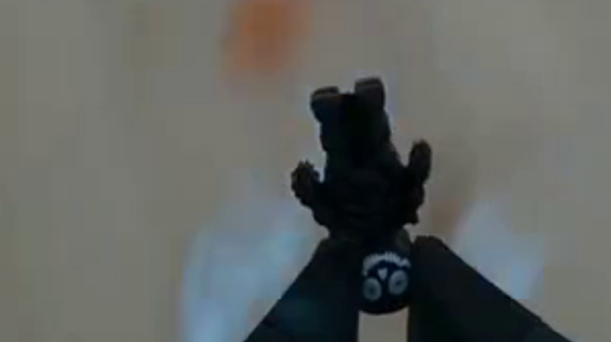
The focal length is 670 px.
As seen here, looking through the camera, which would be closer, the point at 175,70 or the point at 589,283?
the point at 589,283

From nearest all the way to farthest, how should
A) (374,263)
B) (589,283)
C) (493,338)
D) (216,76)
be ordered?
(493,338), (374,263), (589,283), (216,76)

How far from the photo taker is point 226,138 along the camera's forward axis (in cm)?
20.5

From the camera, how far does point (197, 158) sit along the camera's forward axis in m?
0.21

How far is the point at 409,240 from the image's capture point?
106 mm

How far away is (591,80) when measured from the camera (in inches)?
7.29

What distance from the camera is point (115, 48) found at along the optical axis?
0.21 metres

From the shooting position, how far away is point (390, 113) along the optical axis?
0.642ft

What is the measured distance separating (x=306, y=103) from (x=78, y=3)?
0.08 m

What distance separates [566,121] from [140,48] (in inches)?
5.16

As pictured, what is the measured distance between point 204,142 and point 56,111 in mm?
51

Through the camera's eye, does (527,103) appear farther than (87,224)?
No

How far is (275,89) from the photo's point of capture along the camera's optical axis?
202 millimetres

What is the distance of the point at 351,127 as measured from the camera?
11.3 centimetres

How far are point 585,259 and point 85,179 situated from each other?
0.15 metres

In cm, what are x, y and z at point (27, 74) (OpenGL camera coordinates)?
(-9.1, 3.2, -21.8)

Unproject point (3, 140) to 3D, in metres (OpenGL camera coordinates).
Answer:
(-0.099, 0.010, -0.219)

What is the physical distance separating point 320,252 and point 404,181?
0.89 inches

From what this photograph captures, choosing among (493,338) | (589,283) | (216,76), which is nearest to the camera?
(493,338)

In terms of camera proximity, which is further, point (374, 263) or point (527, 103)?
point (527, 103)

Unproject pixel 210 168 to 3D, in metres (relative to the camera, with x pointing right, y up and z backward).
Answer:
(-0.029, 0.001, -0.205)

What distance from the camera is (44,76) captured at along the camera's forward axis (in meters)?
0.22

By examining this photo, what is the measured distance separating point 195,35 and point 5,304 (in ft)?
0.35
